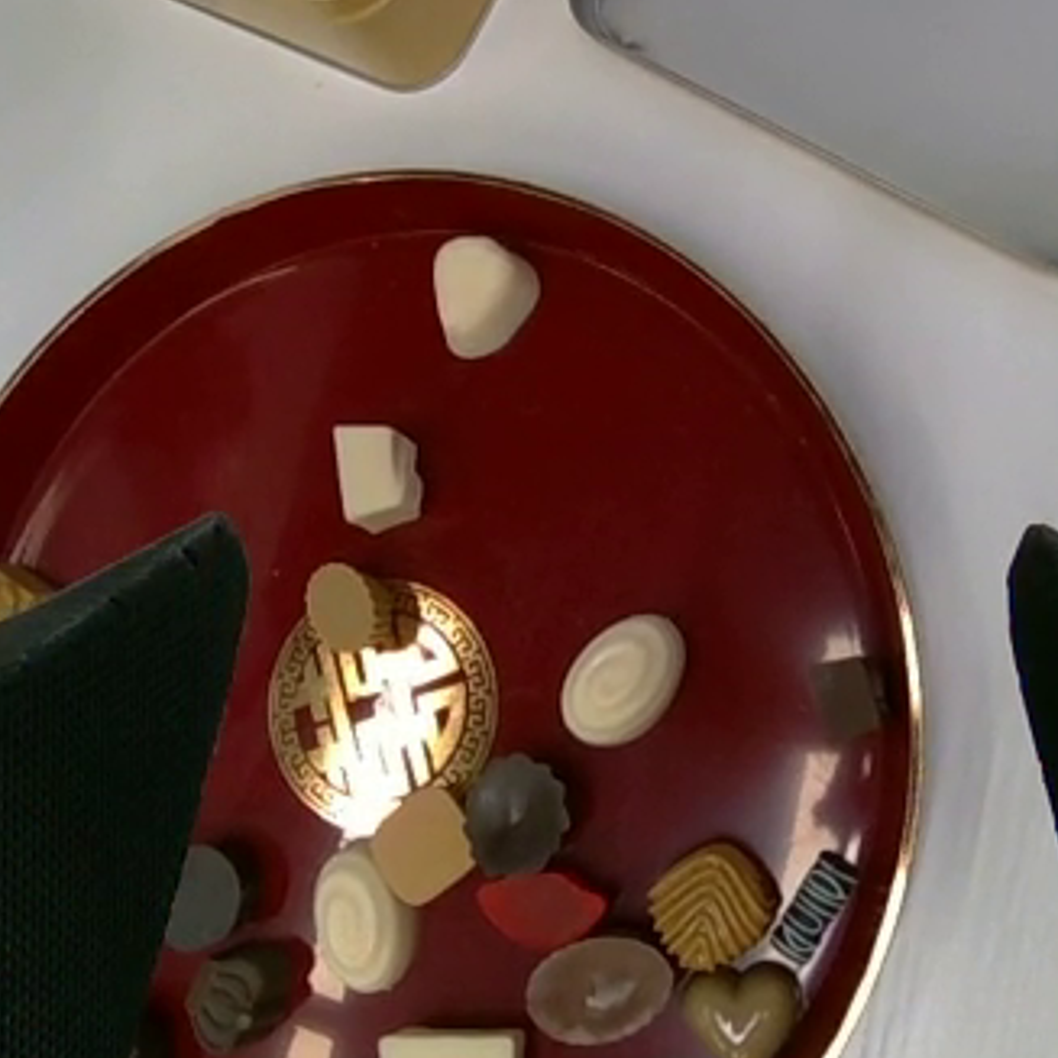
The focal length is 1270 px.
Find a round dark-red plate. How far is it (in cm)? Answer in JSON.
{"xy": [635, 457], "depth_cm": 35.4}
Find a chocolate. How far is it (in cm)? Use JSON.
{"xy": [516, 804], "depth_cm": 32.2}
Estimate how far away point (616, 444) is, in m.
0.356
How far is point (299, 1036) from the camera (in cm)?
34.3
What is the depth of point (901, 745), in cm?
30.5
